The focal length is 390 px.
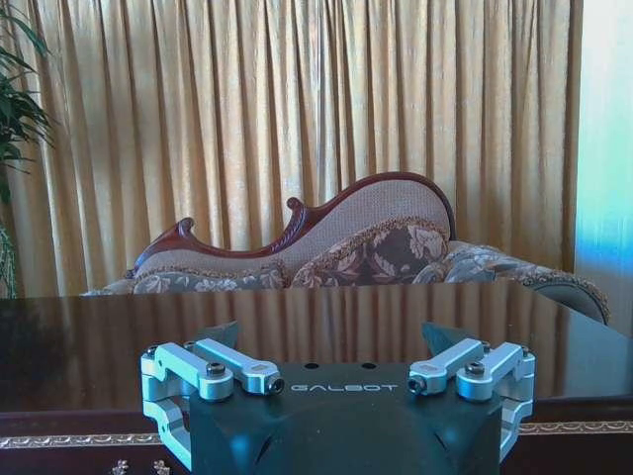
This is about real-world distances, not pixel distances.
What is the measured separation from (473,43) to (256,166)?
5.109 feet

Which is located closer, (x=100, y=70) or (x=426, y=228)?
(x=426, y=228)

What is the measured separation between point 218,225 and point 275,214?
38.0cm

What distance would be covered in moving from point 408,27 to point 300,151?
1.03 m

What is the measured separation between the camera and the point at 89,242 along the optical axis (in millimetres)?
2512

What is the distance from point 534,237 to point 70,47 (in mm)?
3190

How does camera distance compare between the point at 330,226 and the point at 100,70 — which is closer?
the point at 330,226

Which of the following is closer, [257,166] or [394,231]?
[394,231]

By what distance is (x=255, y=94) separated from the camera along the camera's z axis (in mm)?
2416

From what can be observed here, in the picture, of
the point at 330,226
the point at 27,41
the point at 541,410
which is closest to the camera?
the point at 541,410

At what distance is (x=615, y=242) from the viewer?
5.952 ft

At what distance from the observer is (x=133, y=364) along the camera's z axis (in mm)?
491

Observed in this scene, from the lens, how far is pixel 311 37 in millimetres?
2363

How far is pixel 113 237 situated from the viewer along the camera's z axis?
2554 mm

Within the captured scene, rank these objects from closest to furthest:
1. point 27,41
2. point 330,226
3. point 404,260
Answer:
point 404,260, point 330,226, point 27,41

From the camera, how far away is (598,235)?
6.306ft

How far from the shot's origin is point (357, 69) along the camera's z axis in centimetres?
241.2

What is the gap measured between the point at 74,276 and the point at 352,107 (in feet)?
7.01

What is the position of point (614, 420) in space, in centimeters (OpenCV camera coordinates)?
(29.9, 17.8, 38.0)

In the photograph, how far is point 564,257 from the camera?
2.49m

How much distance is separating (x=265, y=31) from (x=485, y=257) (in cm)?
187.5

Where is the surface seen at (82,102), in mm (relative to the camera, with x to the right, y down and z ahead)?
(-1452, -872, 2427)

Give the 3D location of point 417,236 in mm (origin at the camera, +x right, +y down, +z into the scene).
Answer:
(463, -18, 1694)
